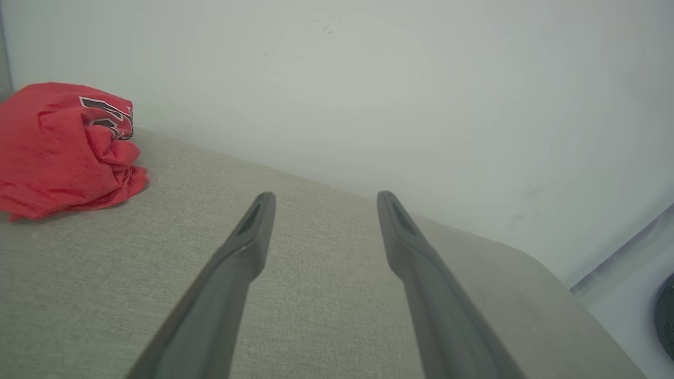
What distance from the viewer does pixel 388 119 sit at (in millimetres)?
627

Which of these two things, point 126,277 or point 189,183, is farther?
point 189,183

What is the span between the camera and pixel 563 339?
0.38m

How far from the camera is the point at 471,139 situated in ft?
2.19

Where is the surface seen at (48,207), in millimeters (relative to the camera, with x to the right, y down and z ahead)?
(-257, 23, 217)

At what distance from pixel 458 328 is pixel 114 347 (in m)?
0.23

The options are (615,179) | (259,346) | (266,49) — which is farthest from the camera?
(615,179)

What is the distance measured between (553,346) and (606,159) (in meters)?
0.69

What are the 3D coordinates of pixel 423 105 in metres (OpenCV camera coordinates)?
(0.209, -0.185, 0.616)

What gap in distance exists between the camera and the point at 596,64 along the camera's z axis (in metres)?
0.59

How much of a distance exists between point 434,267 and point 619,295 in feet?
4.64

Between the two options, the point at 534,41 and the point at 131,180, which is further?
the point at 534,41

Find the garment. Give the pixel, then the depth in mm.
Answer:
[62, 150], 225 mm

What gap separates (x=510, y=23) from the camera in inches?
21.26

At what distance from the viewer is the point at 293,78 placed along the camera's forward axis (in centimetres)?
56.8

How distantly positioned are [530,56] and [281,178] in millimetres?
626

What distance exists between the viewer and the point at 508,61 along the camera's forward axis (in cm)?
57.9

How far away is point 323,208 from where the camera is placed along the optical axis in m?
0.42
